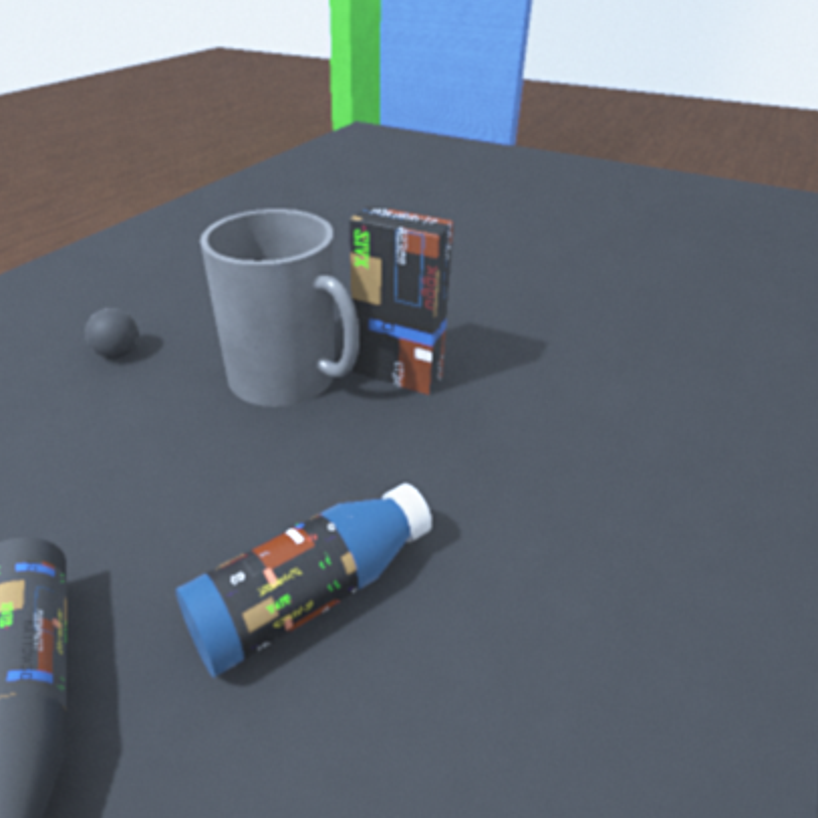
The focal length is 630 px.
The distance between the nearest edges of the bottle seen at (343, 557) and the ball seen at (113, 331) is 255 mm.
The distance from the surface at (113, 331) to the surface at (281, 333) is 161 mm.
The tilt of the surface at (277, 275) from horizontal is 90 deg.
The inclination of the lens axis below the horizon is 40 deg.
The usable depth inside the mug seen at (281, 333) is 119 mm.
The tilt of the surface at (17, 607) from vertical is 70 deg.
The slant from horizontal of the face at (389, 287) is 90 deg.
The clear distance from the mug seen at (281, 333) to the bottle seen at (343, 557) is 110 mm.
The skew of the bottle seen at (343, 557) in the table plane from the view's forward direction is 50 deg.
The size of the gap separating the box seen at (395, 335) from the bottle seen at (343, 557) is 125 mm.
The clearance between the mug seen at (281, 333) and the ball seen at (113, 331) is 82 mm.
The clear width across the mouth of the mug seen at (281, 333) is 86 mm.
